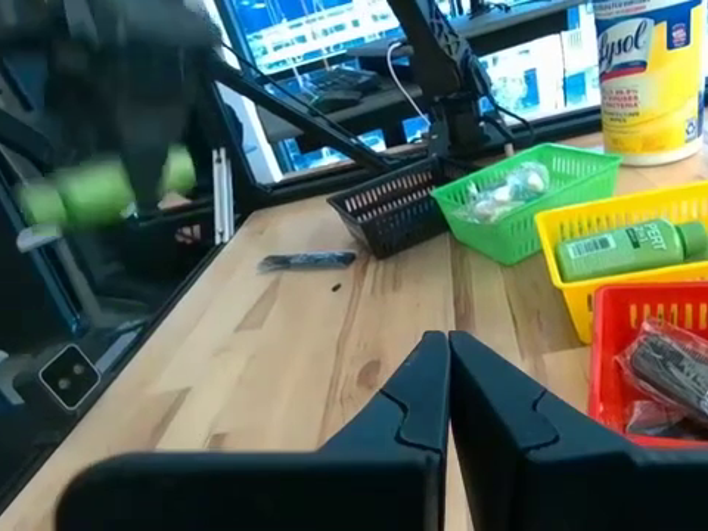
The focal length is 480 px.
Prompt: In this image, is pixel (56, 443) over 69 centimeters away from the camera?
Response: nope

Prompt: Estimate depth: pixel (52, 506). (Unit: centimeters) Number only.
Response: 34.6

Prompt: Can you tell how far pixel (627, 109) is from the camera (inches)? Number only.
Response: 19.6

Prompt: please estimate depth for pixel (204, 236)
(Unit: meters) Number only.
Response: 0.858

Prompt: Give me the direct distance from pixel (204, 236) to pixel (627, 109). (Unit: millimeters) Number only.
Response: 673

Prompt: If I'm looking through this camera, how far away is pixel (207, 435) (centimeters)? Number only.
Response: 35.7

